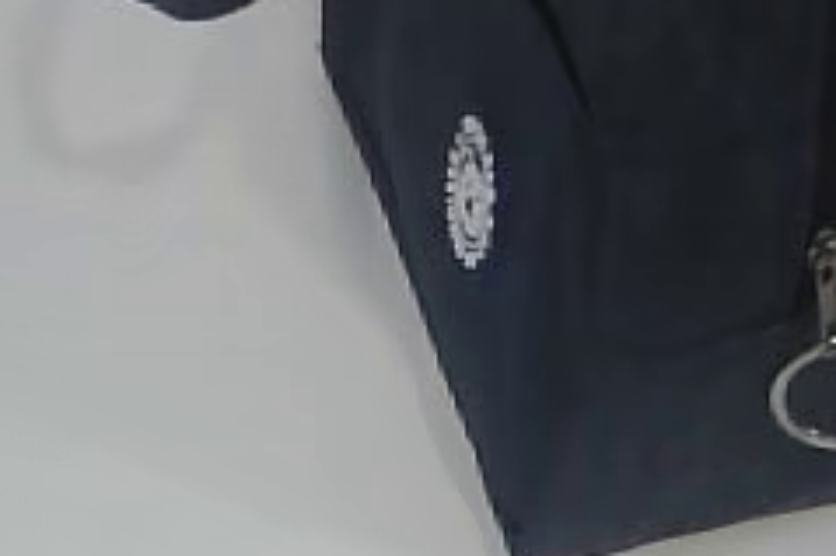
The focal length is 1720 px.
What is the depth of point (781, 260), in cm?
33.8
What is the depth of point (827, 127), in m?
0.318
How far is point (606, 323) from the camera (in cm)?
35.0
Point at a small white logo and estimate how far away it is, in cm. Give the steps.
Pixel: (470, 194)
Edges: (470, 117), (470, 267)
Apparent span = 267 - 117 = 150 px
Actual span ≈ 3.7 cm
Distance = focal length * actual span / apparent span = 1720 * 3.7 / 150 = 42.4 cm
